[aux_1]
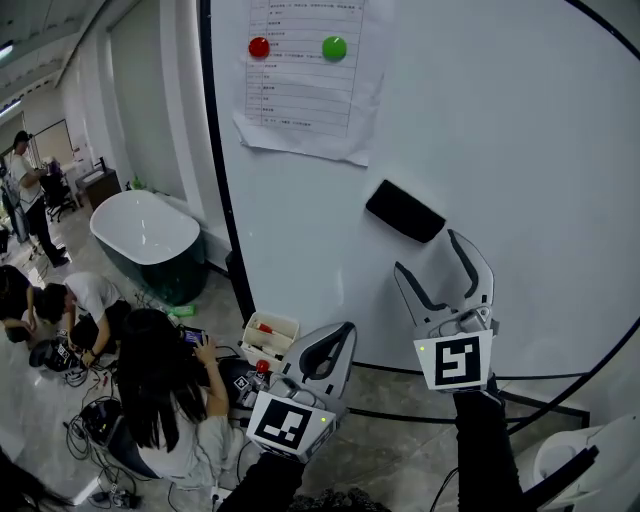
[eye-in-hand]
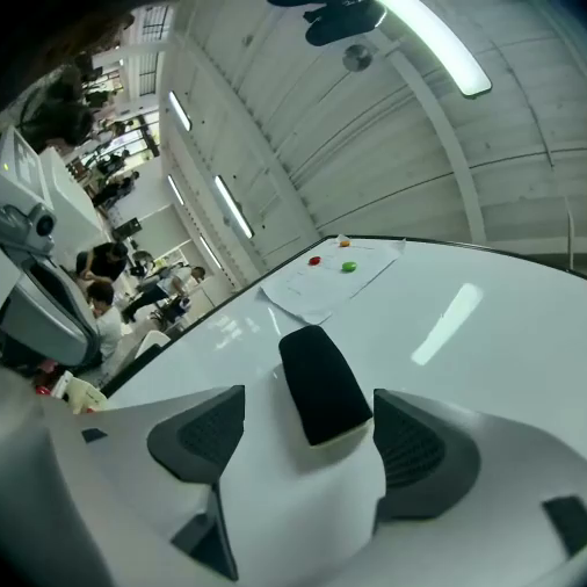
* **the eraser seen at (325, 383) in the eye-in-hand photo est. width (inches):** 2
